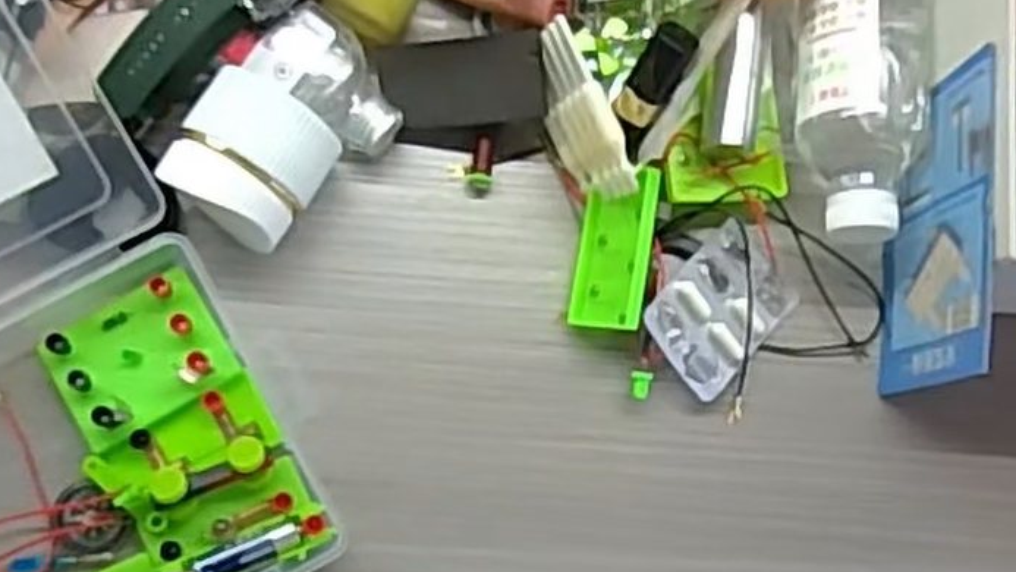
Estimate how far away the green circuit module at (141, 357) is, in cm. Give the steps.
Endpoints: (61, 400), (217, 318)
True size ≈ 7.9 cm
Apparent size = √((217 - 61)² + (400 - 318)²) = 176 px
Focal length ≈ 1140 px
Depth = focal length × true size / apparent size = 1140 × 7.9 / 176 = 51.2 cm
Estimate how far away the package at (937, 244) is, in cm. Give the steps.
Endpoints: (953, 70), (932, 388)
True size ≈ 14.5 cm
Apparent size = √((953 - 932)² + (388 - 70)²) = 319 px
Depth = focal length × true size / apparent size = 1140 × 14.5 / 319 = 51.8 cm
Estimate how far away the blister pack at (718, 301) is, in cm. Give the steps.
Endpoints: (658, 354), (772, 244)
True size ≈ 7.6 cm
Apparent size = √((772 - 658)² + (354 - 244)²) = 158 px
Depth = focal length × true size / apparent size = 1140 × 7.6 / 158 = 54.8 cm
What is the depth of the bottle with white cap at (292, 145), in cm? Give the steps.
Endpoints: (183, 205), (360, 46)
True size ≈ 10.7 cm
Apparent size = √((360 - 183)² + (205 - 46)²) = 238 px
Depth = focal length × true size / apparent size = 1140 × 10.7 / 238 = 51.3 cm
